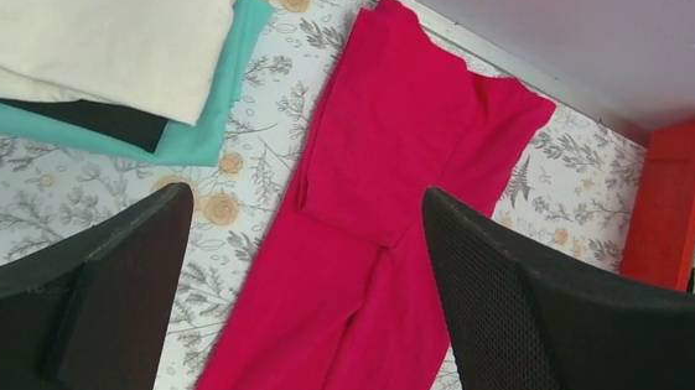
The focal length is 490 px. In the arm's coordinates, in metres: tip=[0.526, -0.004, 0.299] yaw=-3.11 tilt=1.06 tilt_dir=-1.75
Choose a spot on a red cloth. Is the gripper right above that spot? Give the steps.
Red cloth: pixel (335, 341)
Spot straight below the gripper: (193, 201)
Offset right in the picture ≈ 0.126 m
Offset up in the picture ≈ -0.121 m
Picture right, in the arm's axes = (cos(yaw), sin(yaw)) = (cos(-3.11), sin(-3.11)) = (-1.000, -0.032)
Picture up, in the arm's axes = (-sin(yaw), cos(yaw)) = (0.032, -1.000)
Move = offset right × picture right + offset up × picture up = 0.126 × (-1.000, -0.032) + (-0.121) × (0.032, -1.000) = (-0.130, 0.117) m
Goal = tip + move = (0.526, -0.004) + (-0.130, 0.117) = (0.396, 0.113) m
Length of the move = √((-0.130)² + 0.117²) = 0.175 m
Lined up (within 0.02 m)? 0.175 ≥ 0.02, so no
